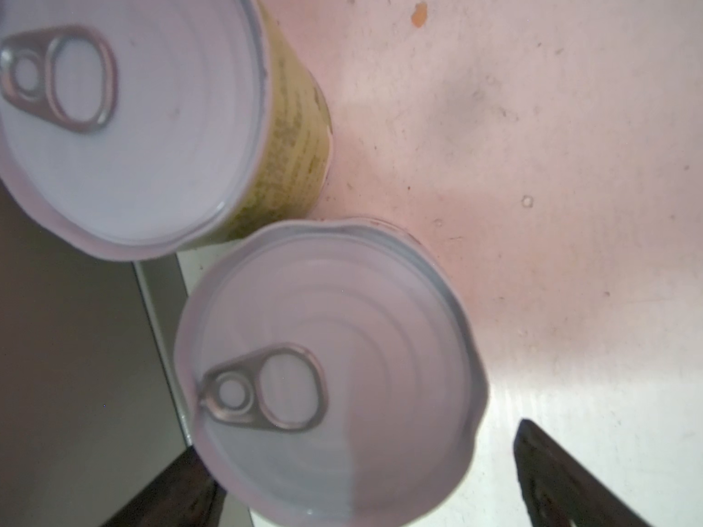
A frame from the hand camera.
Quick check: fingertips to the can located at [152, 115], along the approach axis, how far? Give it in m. 0.016 m.
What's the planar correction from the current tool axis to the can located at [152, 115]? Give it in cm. Left: 4.8 cm; up: 8.4 cm.
